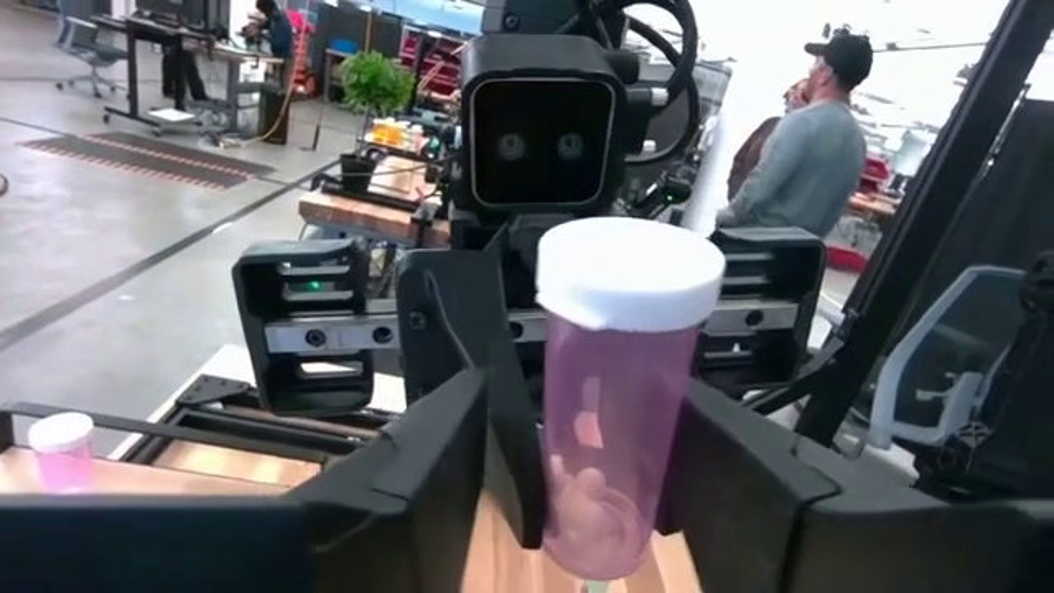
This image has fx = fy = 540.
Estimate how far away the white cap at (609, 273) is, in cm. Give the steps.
Real size ≈ 2.8 cm
Edges: (537, 271), (721, 278)
Size in the image = √((721 − 537)² + (278 − 271)²) = 184 px
Depth = focal length × real size / size in the image = 540 × 2.8 / 184 = 8.2 cm
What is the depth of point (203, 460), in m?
0.51
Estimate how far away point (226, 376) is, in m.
0.67
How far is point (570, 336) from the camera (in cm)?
8.5
